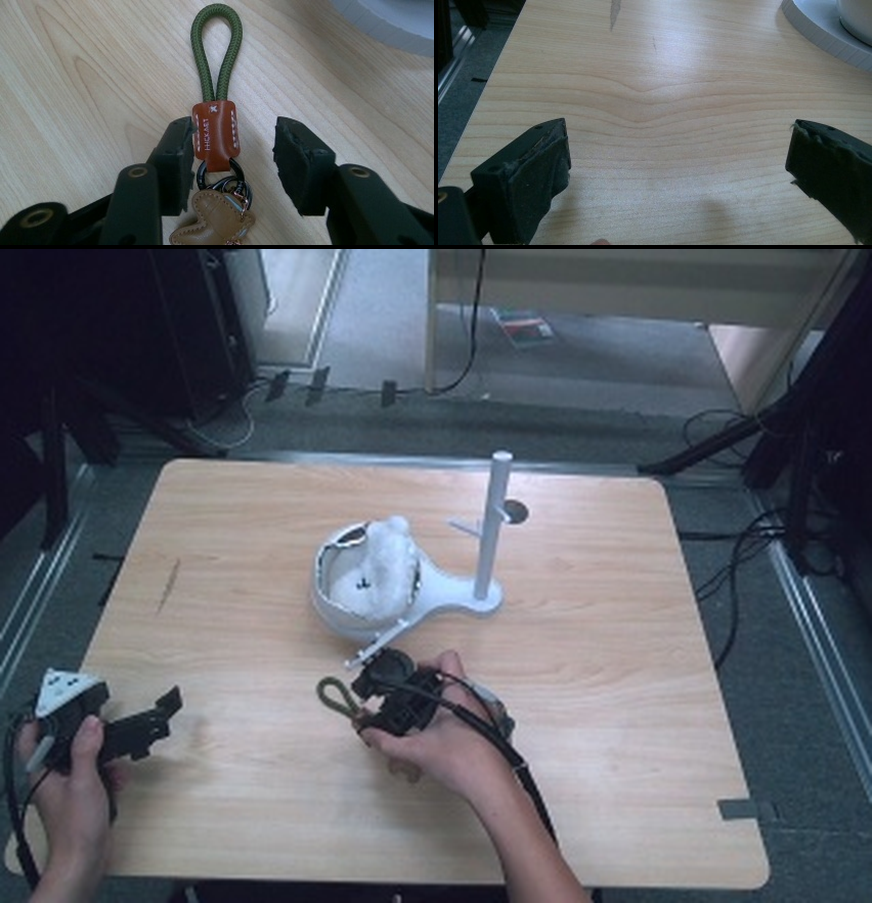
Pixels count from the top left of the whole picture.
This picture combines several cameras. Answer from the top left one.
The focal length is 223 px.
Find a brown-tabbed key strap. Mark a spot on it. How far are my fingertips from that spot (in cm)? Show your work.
Where the fingertips would meet: at (234, 135), depth ≈ 11.2 cm
Brown-tabbed key strap: at (215, 133), depth ≈ 12.2 cm
Ahead = object depth - fingertip depth = 12.2 - 11.2 = 1.0 cm
Right of the fingertips ≈ -0.9 cm
Down from the fingertips ≈ 0.0 cm
Distance = √(ahead² + right² + down²) = √(1.0² + (-0.9)² + 0.0²) = 1.3 cm
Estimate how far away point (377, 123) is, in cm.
13.1
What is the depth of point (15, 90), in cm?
14.5
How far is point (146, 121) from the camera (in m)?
0.138
